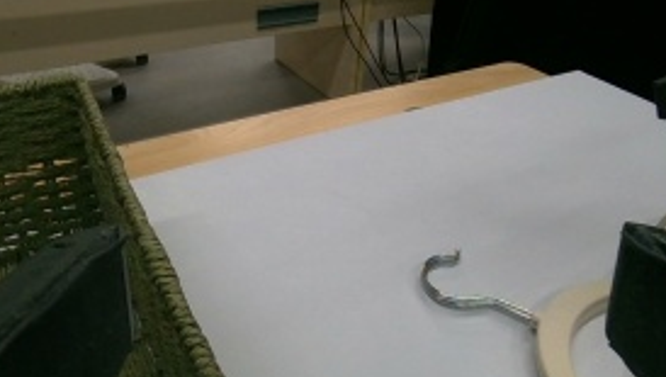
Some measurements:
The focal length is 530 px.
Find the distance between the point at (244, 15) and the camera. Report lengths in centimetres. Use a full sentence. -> In this image, the depth of the point at (244, 15) is roughly 153.9 cm.
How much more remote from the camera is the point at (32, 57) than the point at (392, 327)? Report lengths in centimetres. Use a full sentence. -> How much farther the point at (32, 57) is than the point at (392, 327) from the camera: 96.4 cm.
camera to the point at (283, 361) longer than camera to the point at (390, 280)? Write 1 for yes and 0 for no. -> 0
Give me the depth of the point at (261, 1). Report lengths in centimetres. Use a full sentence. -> From where the picture was taken, the point at (261, 1) is about 154.3 cm away.
